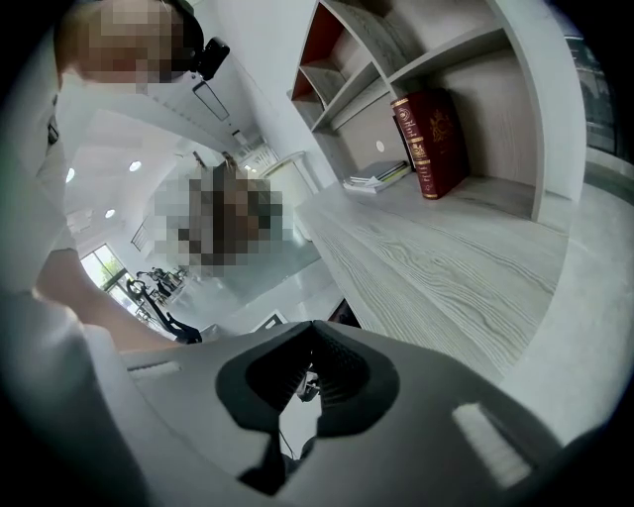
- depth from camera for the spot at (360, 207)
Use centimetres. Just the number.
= 46.4
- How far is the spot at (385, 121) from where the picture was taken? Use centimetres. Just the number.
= 43.1
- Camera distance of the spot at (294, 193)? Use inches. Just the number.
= 51.7
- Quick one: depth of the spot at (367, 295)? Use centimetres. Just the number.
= 22.7
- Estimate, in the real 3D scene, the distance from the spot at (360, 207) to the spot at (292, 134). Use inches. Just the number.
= 62.5
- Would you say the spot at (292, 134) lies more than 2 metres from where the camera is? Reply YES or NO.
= NO
